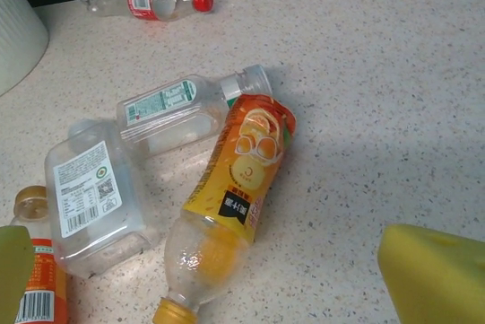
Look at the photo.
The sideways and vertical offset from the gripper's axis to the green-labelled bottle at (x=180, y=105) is 2.1 centimetres to the left and 7.5 centimetres down.
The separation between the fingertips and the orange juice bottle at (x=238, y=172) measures 19.2 centimetres.
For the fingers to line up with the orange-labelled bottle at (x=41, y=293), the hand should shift 12.7 centimetres to the left.
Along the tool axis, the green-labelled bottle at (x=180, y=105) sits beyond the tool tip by 24.7 centimetres.
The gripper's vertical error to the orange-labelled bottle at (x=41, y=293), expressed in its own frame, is 17.8 centimetres down.
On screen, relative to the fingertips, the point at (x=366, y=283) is lower.
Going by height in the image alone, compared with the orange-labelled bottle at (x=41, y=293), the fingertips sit higher.
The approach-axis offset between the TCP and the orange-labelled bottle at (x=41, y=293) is 11.5 centimetres.
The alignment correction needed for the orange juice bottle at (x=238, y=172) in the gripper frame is 2.9 centimetres to the right and 9.5 centimetres down.
